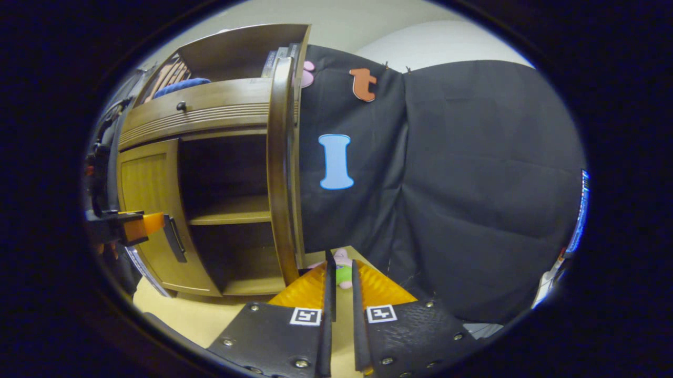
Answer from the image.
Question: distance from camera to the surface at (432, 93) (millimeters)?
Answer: It's 698 millimeters away.

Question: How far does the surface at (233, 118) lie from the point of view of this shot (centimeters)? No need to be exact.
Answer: Somewhere near 27 centimeters.

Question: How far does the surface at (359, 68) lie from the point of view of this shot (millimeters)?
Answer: I'd estimate 798 millimeters.

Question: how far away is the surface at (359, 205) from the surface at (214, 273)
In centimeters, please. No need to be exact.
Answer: 81 centimeters

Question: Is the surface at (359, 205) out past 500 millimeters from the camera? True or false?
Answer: True.

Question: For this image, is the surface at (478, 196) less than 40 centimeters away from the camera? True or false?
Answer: False.

